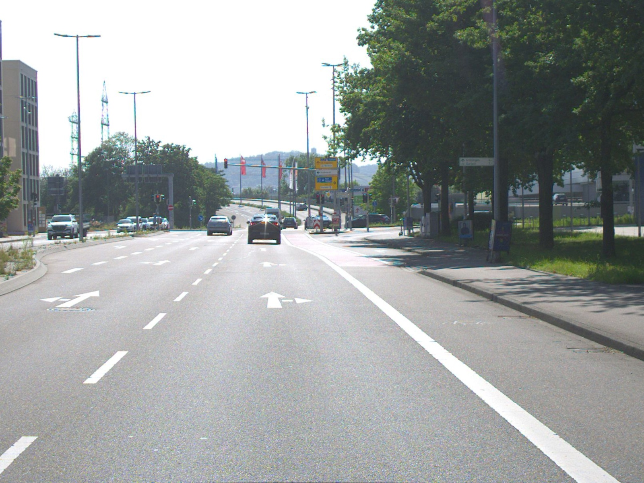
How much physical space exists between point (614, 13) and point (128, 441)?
78.5ft

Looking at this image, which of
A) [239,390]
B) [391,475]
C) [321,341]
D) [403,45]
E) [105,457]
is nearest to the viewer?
[391,475]

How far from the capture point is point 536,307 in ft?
72.0

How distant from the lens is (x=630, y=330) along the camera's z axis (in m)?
17.3

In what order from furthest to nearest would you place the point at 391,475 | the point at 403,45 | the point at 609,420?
the point at 403,45 → the point at 609,420 → the point at 391,475

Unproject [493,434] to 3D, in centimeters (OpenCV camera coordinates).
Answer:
(122, 136, 985)

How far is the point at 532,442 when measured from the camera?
9522 mm

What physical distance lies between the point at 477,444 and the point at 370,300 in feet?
50.6

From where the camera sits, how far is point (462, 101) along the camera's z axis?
49618mm

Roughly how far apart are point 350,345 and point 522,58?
26711 millimetres

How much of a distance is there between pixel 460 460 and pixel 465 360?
6.04 m

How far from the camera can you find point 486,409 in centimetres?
1112

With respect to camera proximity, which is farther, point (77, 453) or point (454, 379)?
point (454, 379)

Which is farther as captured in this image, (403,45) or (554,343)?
(403,45)

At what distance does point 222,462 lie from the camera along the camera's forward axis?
28.7 ft

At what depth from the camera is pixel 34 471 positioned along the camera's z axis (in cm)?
829

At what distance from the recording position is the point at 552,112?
40.8 m

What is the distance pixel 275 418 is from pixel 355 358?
455 cm

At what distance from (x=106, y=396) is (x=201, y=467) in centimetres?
334

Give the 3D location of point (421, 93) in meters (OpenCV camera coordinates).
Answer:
(3.69, -5.48, 51.31)

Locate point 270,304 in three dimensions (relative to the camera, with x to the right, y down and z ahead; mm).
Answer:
(-896, 1081, 23851)

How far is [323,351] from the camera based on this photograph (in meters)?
15.8

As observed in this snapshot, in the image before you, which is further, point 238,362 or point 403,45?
point 403,45
